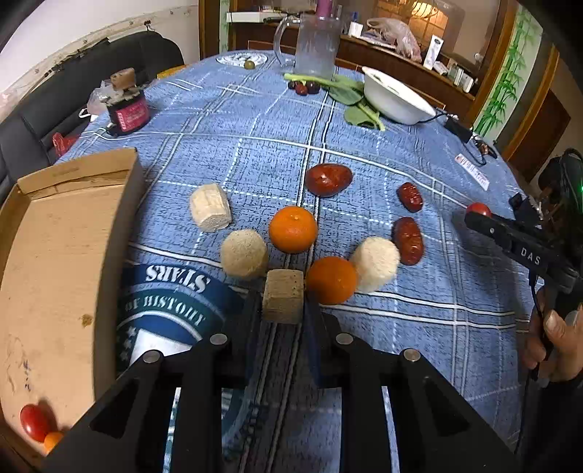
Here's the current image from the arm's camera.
Estimate how far from the lens pixel column 272, row 202 is.
[A] 10.4 inches
[B] 7.3 inches
[C] 14.8 inches
[D] 5.2 inches

B

Which is the far one, pixel column 165, row 244 or pixel column 117, row 367?
[A] pixel column 165, row 244
[B] pixel column 117, row 367

A

Which object lies further away from the lens, pixel column 262, row 198 or pixel column 165, row 363?
[A] pixel column 165, row 363
[B] pixel column 262, row 198

B

